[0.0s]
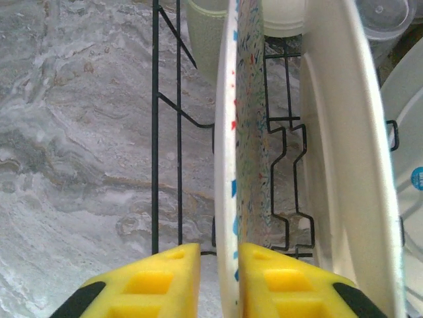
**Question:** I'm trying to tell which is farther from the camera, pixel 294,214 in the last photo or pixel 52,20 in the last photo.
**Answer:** pixel 52,20 in the last photo

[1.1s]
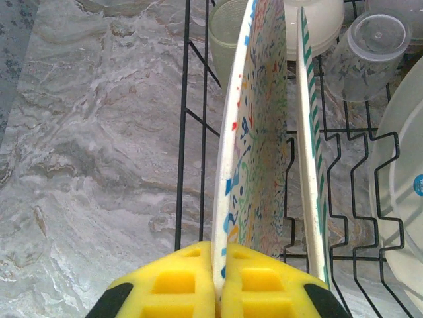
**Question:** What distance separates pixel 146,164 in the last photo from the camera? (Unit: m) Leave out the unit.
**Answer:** 0.383

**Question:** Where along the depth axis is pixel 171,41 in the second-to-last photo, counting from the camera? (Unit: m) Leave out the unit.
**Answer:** 0.343

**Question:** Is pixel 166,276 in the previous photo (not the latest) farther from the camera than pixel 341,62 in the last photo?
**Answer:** No

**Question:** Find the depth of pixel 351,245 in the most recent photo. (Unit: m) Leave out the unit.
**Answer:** 0.307

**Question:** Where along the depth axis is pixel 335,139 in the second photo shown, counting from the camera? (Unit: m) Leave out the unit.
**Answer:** 0.338

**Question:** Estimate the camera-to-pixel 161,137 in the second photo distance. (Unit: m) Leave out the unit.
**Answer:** 0.388

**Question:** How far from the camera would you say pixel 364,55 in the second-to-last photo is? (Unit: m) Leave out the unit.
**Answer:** 0.064

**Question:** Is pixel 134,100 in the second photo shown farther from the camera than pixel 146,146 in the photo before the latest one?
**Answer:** Yes

